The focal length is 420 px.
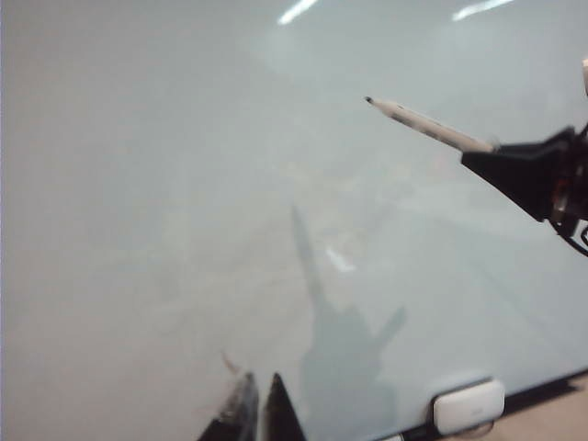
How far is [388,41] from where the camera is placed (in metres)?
0.53

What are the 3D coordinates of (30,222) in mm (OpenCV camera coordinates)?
(-285, 1, 441)

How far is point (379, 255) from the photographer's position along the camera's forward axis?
586mm

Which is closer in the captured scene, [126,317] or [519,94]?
[126,317]

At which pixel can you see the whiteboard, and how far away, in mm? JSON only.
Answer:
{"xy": [139, 184], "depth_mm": 467}

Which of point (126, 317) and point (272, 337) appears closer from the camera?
point (126, 317)

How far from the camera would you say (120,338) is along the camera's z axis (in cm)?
49.4

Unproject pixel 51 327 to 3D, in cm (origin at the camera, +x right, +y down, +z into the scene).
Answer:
(-27.9, 11.8, 46.8)

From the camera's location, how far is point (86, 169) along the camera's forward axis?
448mm

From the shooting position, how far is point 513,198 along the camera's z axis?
1.133 ft

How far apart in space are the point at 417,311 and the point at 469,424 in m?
0.21

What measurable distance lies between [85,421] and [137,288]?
175 millimetres

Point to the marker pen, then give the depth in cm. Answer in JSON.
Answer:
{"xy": [427, 125], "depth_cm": 37.9}

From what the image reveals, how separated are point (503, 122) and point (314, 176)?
29.7 cm

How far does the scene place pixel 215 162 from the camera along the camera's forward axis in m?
0.49

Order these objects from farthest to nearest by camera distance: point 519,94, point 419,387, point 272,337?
1. point 419,387
2. point 519,94
3. point 272,337

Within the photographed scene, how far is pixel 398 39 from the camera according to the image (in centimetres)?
53.1

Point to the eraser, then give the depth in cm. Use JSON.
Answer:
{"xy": [469, 406], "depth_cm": 65.6}

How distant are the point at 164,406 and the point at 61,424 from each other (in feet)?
0.38

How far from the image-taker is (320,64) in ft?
1.66
